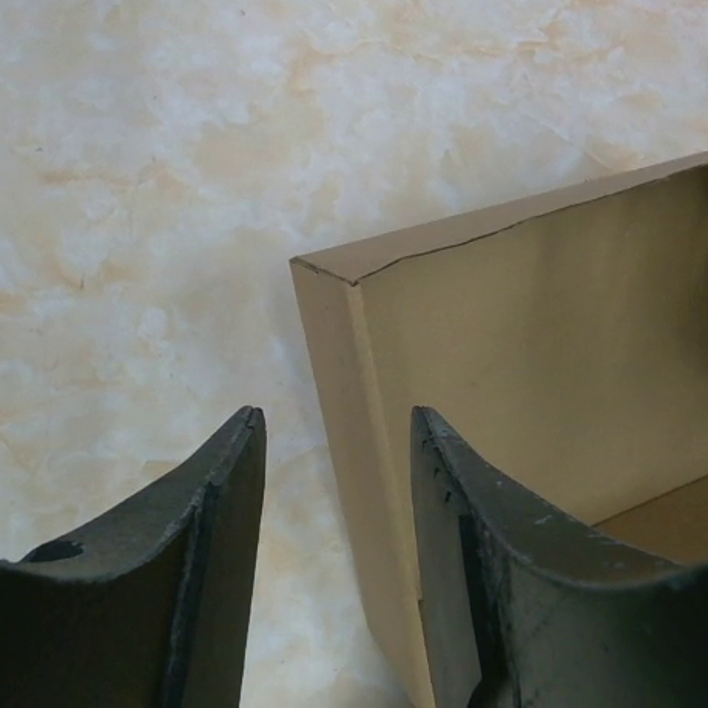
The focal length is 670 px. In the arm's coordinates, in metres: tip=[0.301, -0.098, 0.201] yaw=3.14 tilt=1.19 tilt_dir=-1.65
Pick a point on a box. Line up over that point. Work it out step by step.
Box: pixel (549, 315)
Spot straight below the gripper: (258, 494)
Gap right in the picture ≈ 0.134 m
Gap up in the picture ≈ 0.083 m
Picture right, in the arm's axes = (cos(yaw), sin(yaw)) = (cos(3.14), sin(3.14)) = (-1.000, 0.002)
Picture up, in the arm's axes = (-sin(yaw), cos(yaw)) = (-0.002, -1.000)
Move = gap right × picture right + gap up × picture up = 0.134 × (-1.000, 0.002) + 0.083 × (-0.002, -1.000) = (-0.134, -0.083) m
New position = tip + move = (0.301, -0.098) + (-0.134, -0.083) = (0.167, -0.181) m
Distance to move = √((-0.134)² + (-0.083)²) = 0.158 m
Lined up before moving (within 0.02 m)? 0.158 ≥ 0.02, so no
